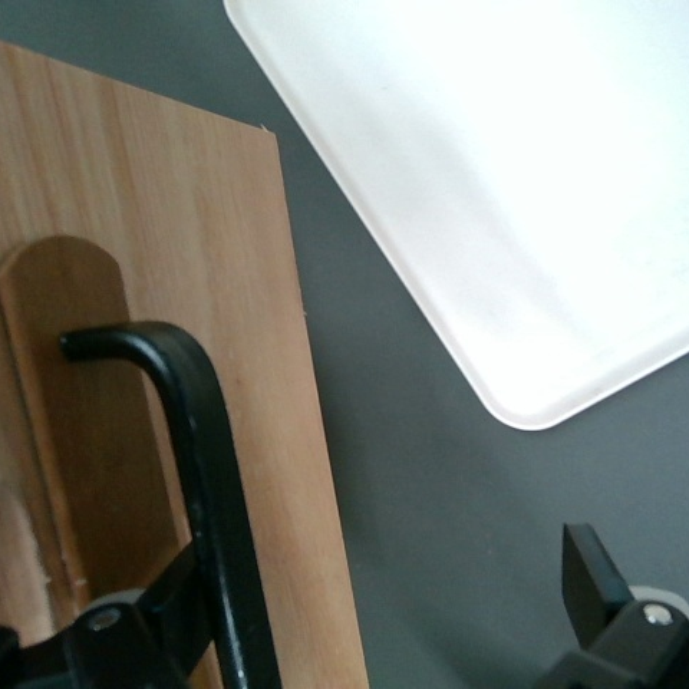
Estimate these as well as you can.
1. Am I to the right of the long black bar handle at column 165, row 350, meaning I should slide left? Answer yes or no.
yes
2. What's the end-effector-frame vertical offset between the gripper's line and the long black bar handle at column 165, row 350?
2.2 in up
